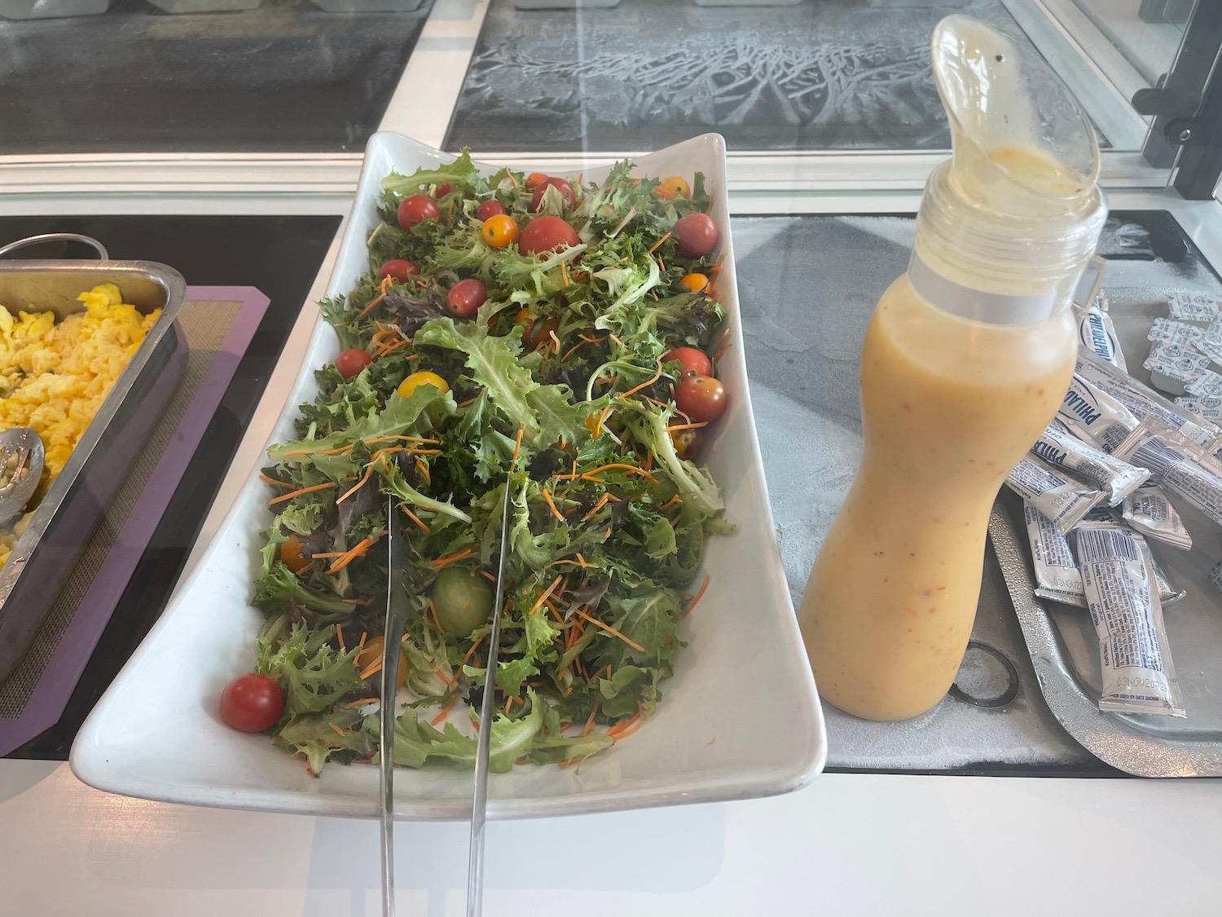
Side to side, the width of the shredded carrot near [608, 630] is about 3 millimetres.
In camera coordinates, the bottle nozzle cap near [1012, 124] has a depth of 397 millimetres.
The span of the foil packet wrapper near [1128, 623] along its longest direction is 90 millimetres.
